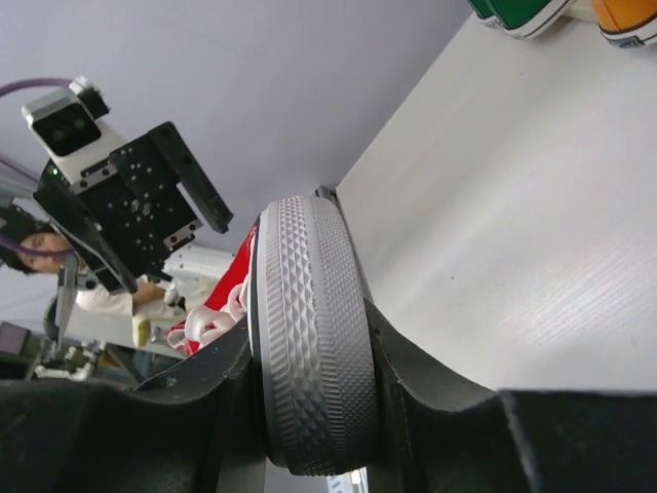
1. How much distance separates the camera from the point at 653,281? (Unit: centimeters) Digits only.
31.8
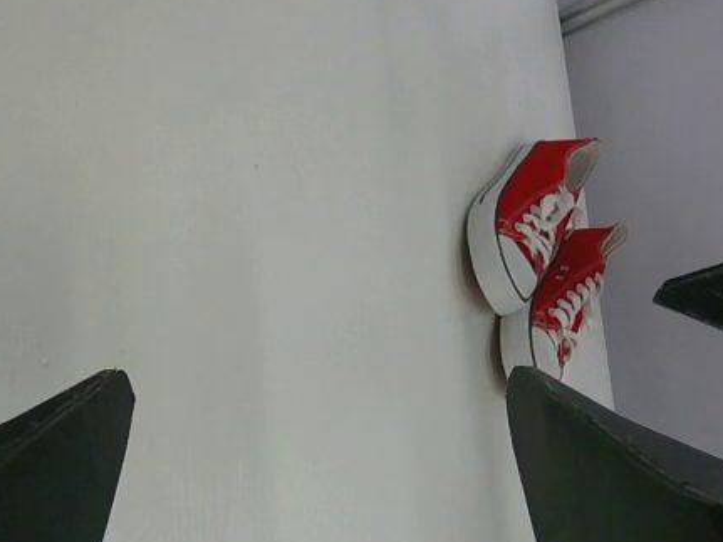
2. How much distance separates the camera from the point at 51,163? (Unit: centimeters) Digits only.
31.1
